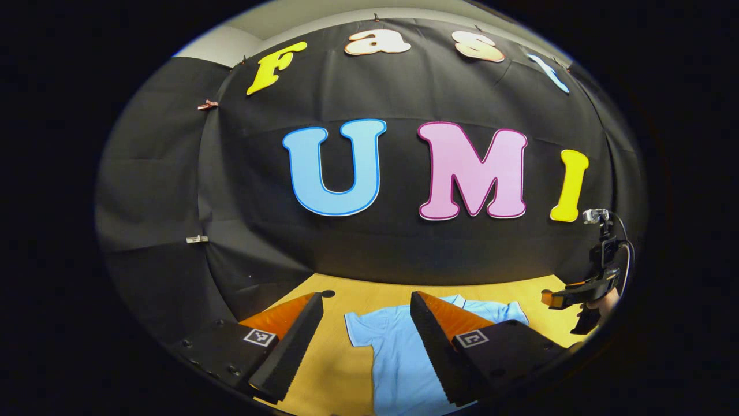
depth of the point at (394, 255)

~23.2 inches

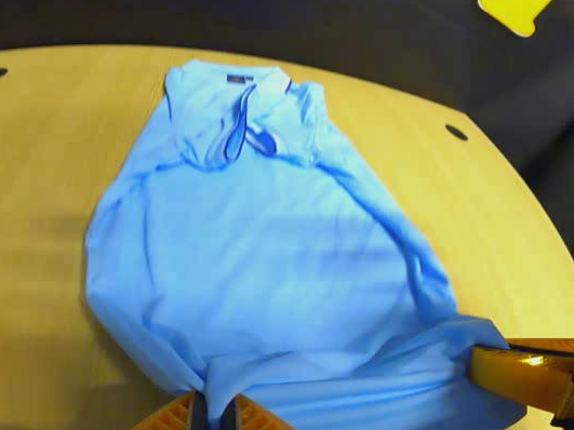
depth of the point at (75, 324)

~7.4 inches

